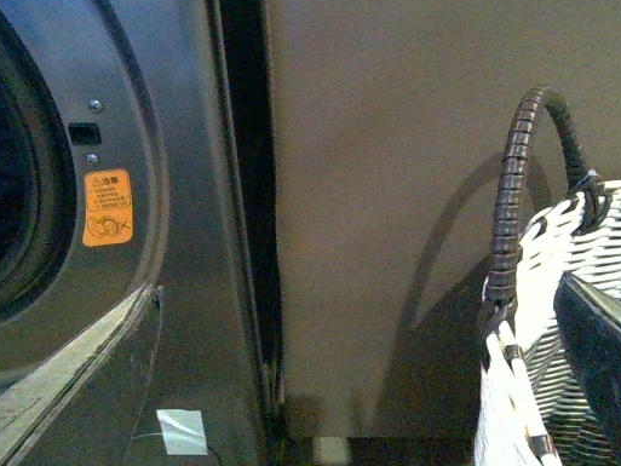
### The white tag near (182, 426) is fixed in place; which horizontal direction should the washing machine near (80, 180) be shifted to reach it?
right

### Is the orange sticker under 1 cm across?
nope

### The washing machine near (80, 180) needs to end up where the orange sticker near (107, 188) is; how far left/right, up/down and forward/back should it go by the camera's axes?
right: 1.8 cm, down: 0.5 cm and forward: 0.1 cm

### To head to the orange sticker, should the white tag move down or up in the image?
up

